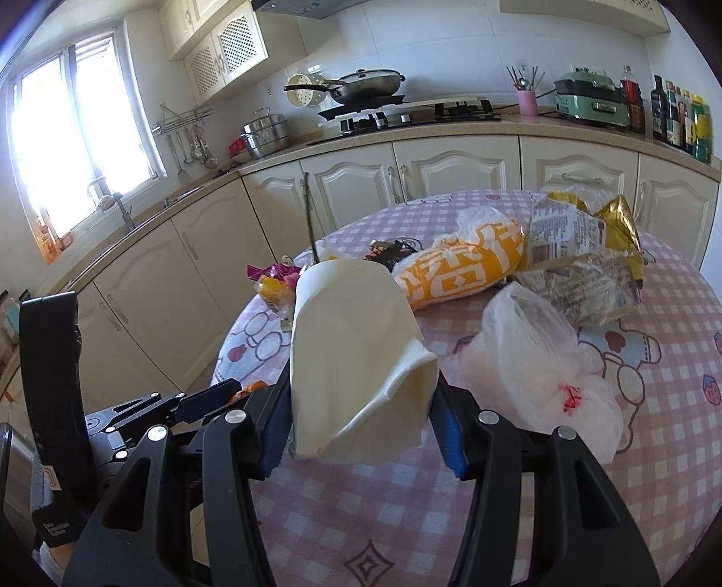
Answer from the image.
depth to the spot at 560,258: 18.0 centimeters
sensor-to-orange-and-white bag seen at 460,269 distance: 20.4 centimeters
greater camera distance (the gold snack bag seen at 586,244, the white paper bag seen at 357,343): The gold snack bag
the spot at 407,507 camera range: 11.5 centimeters
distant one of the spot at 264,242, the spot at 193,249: The spot at 264,242
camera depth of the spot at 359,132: 95.6 centimeters
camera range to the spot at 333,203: 110.8 centimeters
